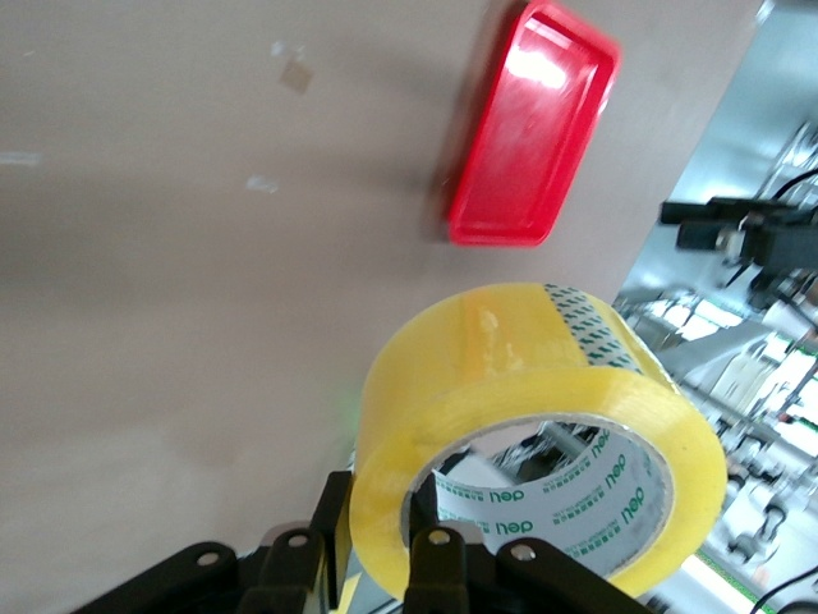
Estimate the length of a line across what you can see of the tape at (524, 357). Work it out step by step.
Real span ~ 10.0 cm
Edge pixels: (358, 441), (715, 439)
Span in the image = sqrt((715 - 358)**2 + (441 - 439)**2) = 357 px
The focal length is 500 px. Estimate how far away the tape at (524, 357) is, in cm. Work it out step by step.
Distance = focal length * real span / span in the image = 500 * 10.0 / 357 = 14.0 cm
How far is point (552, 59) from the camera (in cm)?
71.4
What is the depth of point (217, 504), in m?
0.740
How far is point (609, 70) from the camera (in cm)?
77.8
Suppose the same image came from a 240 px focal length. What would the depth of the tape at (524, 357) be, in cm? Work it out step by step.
Distance = focal length * real span / span in the image = 240 * 10.0 / 357 = 6.7 cm
